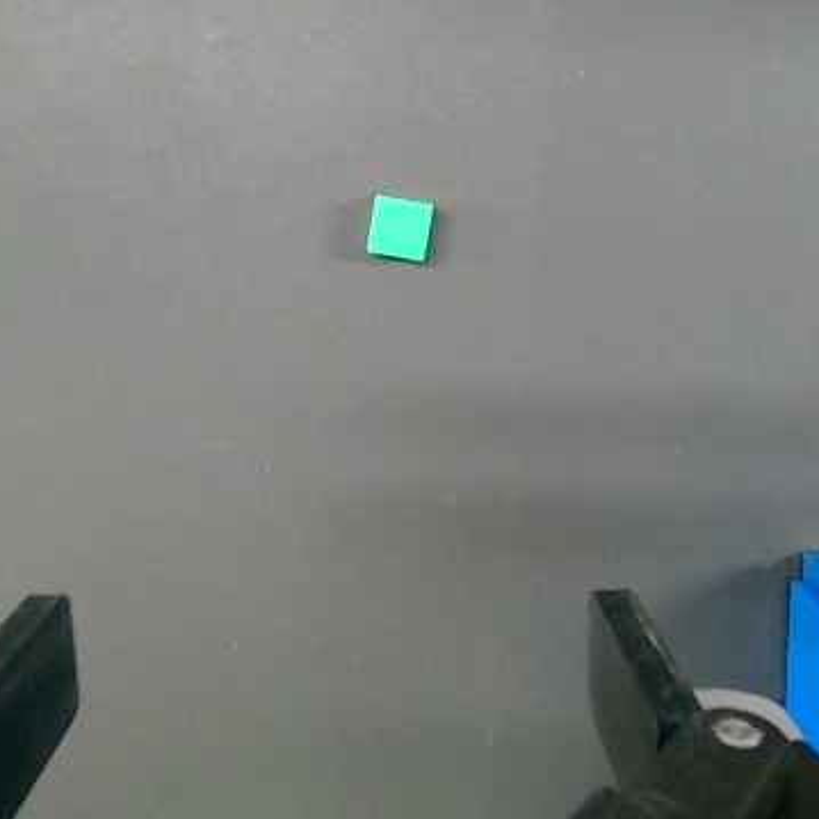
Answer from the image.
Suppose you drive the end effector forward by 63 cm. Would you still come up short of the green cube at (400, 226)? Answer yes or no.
no
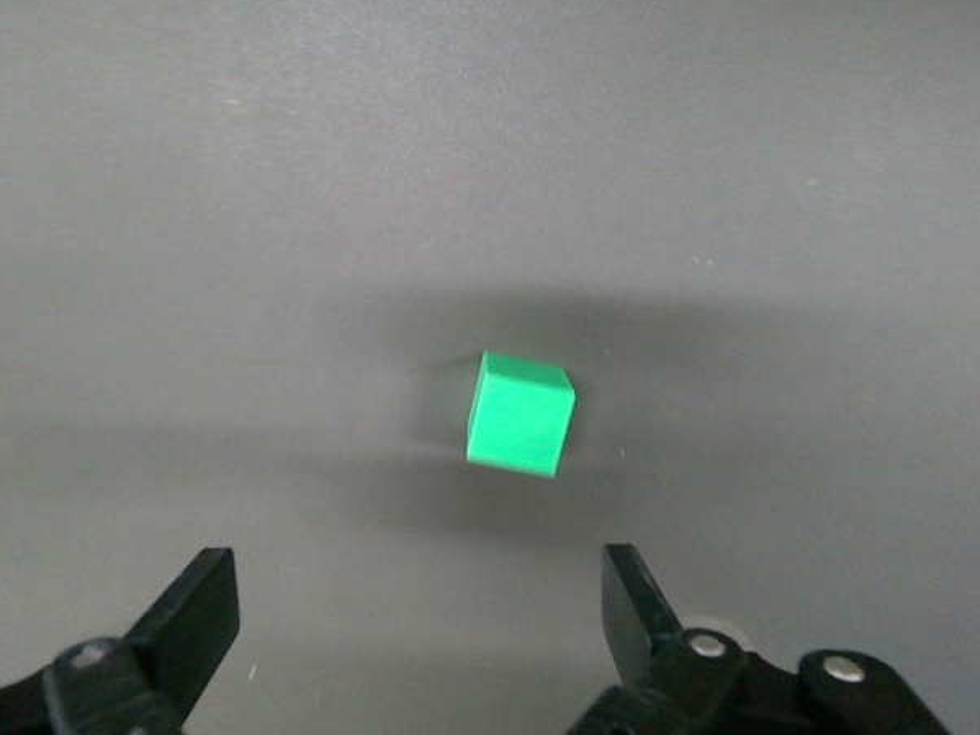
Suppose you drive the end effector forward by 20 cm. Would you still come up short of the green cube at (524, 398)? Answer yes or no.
no
